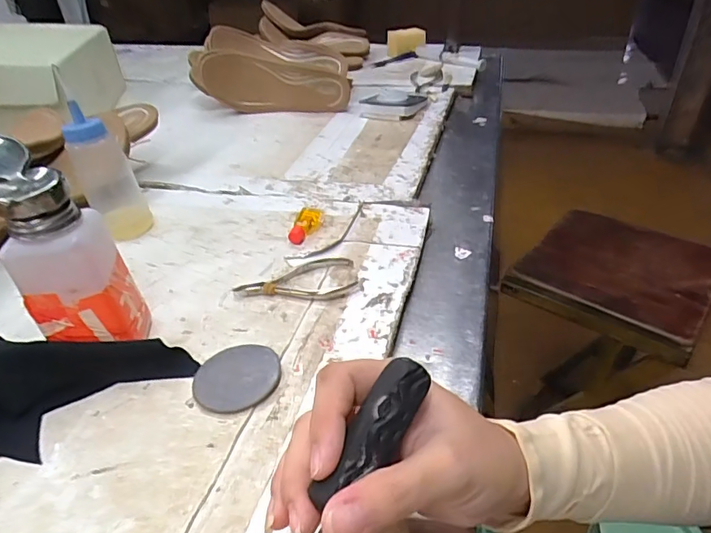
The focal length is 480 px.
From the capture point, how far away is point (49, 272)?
30.1 cm

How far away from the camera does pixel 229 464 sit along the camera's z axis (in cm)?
28.2

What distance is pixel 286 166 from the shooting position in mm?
610

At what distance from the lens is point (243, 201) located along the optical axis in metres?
0.55

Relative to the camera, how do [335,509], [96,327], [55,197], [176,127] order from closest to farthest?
1. [335,509]
2. [55,197]
3. [96,327]
4. [176,127]

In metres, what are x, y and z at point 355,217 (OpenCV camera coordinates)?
(0.000, -0.051, 0.496)

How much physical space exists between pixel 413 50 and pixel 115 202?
2.517ft

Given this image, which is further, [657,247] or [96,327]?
[657,247]

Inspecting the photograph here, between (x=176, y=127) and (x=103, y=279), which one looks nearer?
(x=103, y=279)

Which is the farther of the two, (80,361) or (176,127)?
(176,127)

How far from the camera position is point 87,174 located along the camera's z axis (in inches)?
17.99

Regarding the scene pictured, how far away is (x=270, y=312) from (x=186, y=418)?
0.347ft

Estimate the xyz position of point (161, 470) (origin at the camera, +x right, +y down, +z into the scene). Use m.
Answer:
(-0.113, 0.119, 0.285)

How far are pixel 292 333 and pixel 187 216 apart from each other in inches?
9.32

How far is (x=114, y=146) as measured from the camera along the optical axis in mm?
460

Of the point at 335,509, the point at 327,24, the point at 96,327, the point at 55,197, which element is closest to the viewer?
the point at 335,509

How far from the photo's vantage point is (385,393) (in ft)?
0.66

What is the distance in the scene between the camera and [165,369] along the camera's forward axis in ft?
1.12

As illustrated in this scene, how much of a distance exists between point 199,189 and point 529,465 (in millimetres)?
477

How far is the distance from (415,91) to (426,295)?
1.720 feet

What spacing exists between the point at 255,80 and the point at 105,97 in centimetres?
28.6

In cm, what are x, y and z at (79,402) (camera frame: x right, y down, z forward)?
(-18.6, 9.2, 33.2)

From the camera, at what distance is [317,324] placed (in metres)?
0.37
